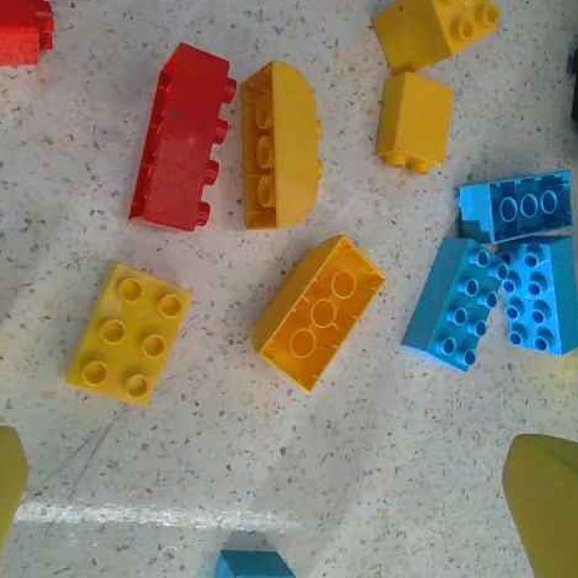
Question: Which way to the long red lego seen at (194, 87) from the tool tip, left or right?
Answer: left

Question: Left or right: which way must the jaws travel to line up with the light blue brick seen at (448, 326)?
Answer: right

Question: Along the viewing direction, how far away is the long red lego seen at (194, 87), in inches? Number only.
Answer: 6.7

Question: Give the straight-line distance between the yellow square brick seen at (119, 361) and the tool tip. Report lengths in inches. Number only.
Answer: 3.9

